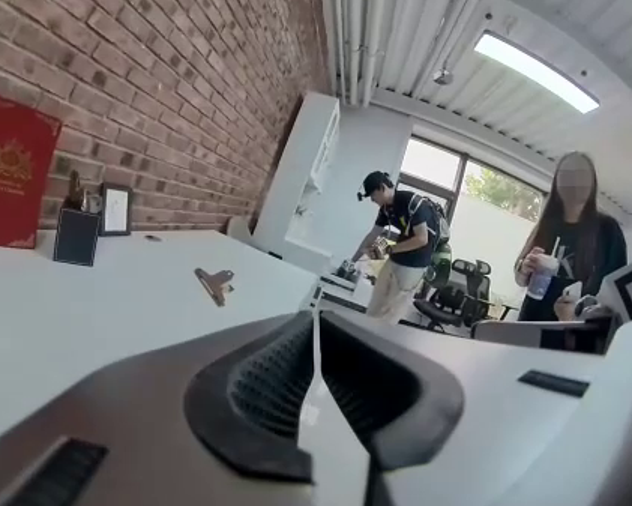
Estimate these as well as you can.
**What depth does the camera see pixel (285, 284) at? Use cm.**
It's about 81.7cm away.

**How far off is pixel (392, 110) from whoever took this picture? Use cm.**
Depth: 250.7cm.

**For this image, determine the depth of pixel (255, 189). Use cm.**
Somewhere near 150.6cm.

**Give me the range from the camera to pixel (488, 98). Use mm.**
1784mm or so.

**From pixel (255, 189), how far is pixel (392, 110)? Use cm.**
Approximately 225.9cm.

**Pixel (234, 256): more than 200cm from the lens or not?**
No

